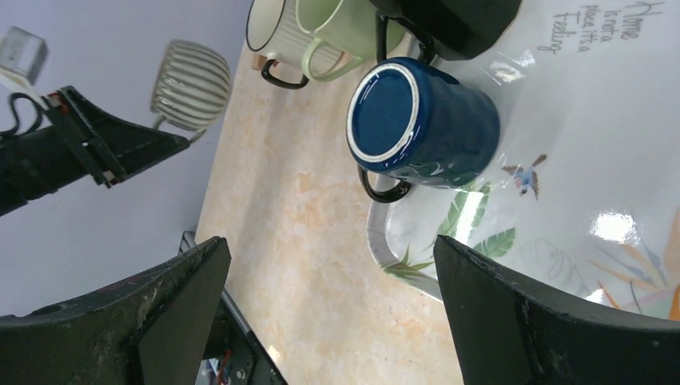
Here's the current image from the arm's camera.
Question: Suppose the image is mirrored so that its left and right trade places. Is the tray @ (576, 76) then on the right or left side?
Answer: left

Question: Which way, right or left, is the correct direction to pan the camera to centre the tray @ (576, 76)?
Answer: right

